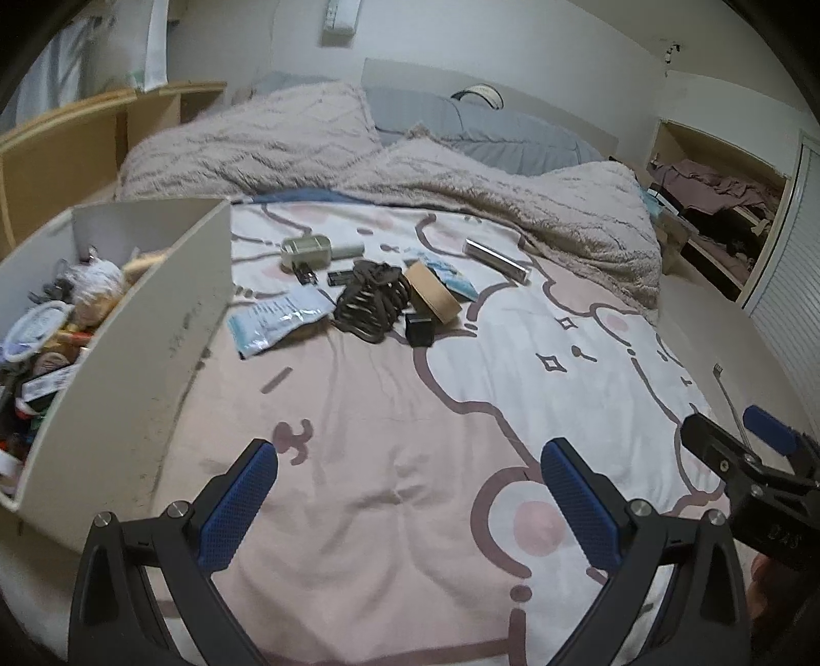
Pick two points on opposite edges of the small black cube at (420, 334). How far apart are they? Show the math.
Physical size ~ 3.0 cm
Opposite edges: (420, 314), (420, 347)
Size in pixels = 347 - 314 = 33 px
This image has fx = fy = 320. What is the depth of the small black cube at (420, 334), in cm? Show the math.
Distance from the camera = focal length * physical size / size in pixels = 320 * 3.0 / 33 = 29.1 cm
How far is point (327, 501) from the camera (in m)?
0.173
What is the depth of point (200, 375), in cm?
22.7
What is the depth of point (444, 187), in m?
0.513
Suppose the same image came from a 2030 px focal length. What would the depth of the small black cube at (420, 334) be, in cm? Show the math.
Distance from the camera = focal length * physical size / size in pixels = 2030 * 3.0 / 33 = 184.5 cm
